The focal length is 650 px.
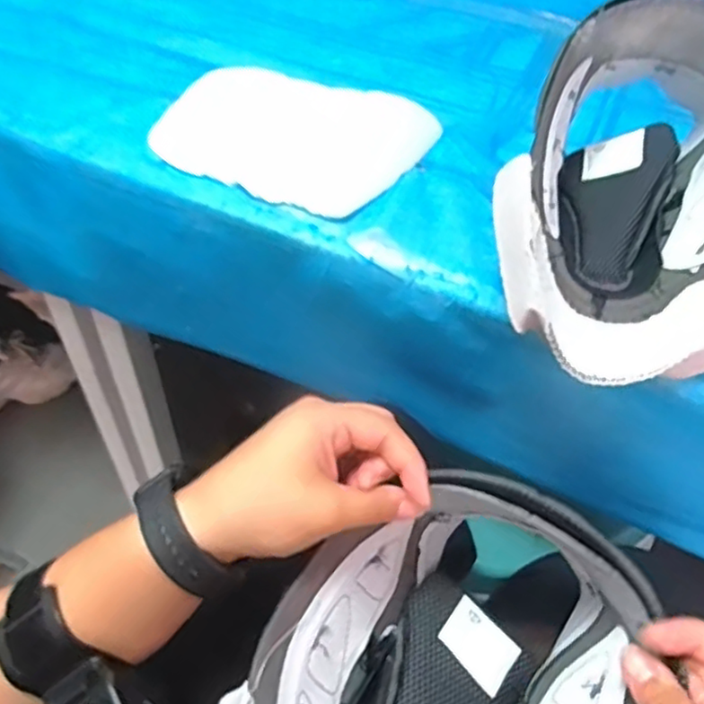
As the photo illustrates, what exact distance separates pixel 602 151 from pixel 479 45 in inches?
11.56

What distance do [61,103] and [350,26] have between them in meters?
0.341

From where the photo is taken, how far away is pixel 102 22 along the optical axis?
28.45 inches

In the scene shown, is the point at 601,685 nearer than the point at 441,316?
Yes

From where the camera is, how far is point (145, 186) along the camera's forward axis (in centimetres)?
53.5

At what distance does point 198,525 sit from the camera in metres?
0.307

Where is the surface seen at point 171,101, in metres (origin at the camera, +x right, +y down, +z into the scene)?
(-0.170, -0.236, 0.612)

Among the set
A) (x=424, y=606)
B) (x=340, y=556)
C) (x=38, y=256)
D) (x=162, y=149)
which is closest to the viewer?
(x=340, y=556)

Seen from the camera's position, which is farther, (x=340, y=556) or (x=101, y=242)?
(x=101, y=242)

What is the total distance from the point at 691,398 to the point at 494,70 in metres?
0.441

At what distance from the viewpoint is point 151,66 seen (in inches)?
25.78

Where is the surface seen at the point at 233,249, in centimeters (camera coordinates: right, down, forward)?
(-9.8, -8.5, 53.6)

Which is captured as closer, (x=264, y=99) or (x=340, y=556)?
(x=340, y=556)

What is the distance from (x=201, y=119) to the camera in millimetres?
583

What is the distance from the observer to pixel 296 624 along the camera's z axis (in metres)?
0.328

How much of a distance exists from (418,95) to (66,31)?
0.388 metres

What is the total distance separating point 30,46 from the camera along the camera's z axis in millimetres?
675

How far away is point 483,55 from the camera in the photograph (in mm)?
722

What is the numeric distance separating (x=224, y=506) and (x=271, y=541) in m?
0.028

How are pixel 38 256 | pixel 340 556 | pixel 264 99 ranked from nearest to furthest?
pixel 340 556 < pixel 264 99 < pixel 38 256

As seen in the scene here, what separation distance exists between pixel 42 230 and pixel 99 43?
212 millimetres

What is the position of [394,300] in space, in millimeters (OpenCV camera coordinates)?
(31, -38, 478)

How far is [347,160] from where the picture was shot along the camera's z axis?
0.573 meters
